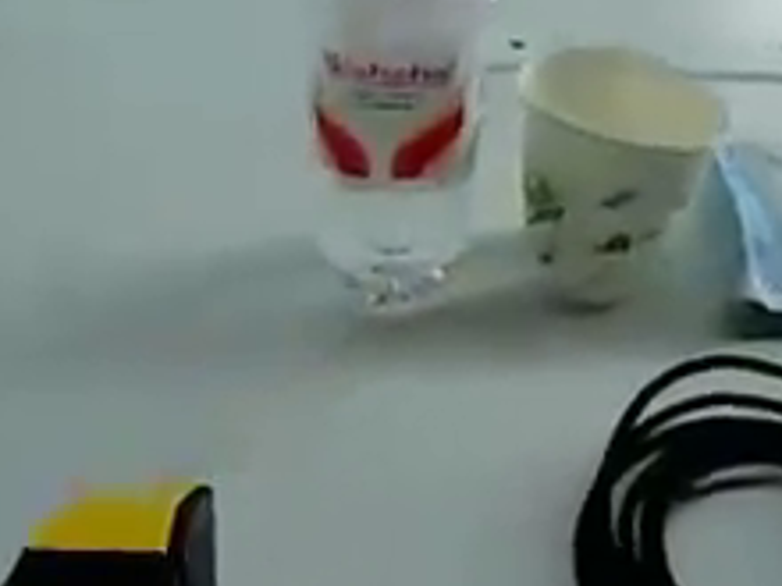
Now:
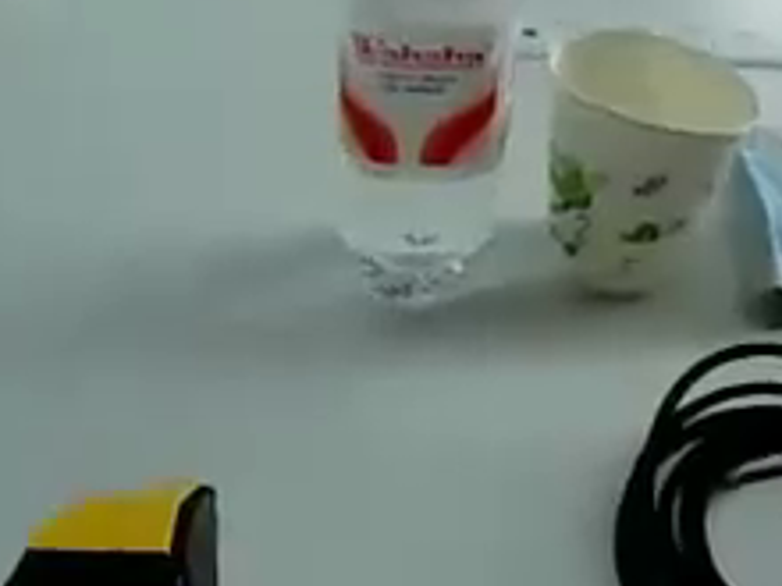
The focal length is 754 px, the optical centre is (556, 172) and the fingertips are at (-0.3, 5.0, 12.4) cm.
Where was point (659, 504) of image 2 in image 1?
[618, 515]
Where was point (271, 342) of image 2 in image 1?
[254, 348]
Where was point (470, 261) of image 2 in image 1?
[449, 269]
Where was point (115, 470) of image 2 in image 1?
[109, 470]
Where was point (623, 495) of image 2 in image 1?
[583, 505]
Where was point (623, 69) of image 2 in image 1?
[594, 84]
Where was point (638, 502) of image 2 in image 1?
[597, 513]
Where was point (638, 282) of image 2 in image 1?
[612, 292]
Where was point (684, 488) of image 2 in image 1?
[645, 499]
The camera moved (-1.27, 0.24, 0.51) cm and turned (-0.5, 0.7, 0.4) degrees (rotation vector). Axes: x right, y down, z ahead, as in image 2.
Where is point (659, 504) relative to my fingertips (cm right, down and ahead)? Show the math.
Match in image 1: (618, 515)
Lens distortion: too large to triangulate
Estimated depth ≈ 20.4 cm
Right of the camera ≈ 3.0 cm
Down from the camera ≈ 9.7 cm
Offset = (right, down, depth) - fingertips = (3.0, 9.7, 20.4) - (-0.3, 5.0, 12.4) = (3.3, 4.7, 8.0) cm
Between the fingers? no
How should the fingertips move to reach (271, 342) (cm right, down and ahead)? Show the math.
Match in image 1: (254, 348)
Lens distortion: too large to triangulate
Estimated depth ≈ 23.6 cm
Right of the camera ≈ -9.6 cm
Down from the camera ≈ 5.7 cm
Offset = (right, down, depth) - fingertips = (-9.6, 5.7, 23.6) - (-0.3, 5.0, 12.4) = (-9.3, 0.7, 11.2) cm
Between the fingers? no
